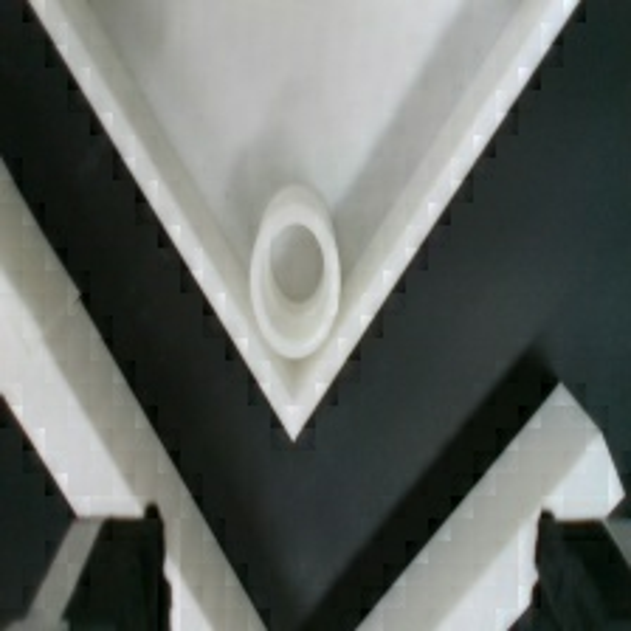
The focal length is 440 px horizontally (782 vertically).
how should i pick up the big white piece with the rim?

grip it by one of its raised edges and lift it slowly so it stays level.

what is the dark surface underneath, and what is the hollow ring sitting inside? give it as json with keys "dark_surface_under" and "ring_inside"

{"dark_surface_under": "the white parts", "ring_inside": "the pointed corner of the white piece with raised edges"}

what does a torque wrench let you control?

how tightly a bolt is turned

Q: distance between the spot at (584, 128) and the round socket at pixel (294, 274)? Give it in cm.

12.5 cm

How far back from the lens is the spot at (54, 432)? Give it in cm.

16.9 cm

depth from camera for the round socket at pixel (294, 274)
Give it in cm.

18.9 cm

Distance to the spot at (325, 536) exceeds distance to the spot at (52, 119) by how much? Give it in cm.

3.6 cm

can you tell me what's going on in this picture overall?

it's a close-up of pale, plain parts on a dark surface. a white piece with raised edges comes to a point near the middle, and thick white bars run along the lower left and lower right. dark gripper tips poke in at the bottom corners.

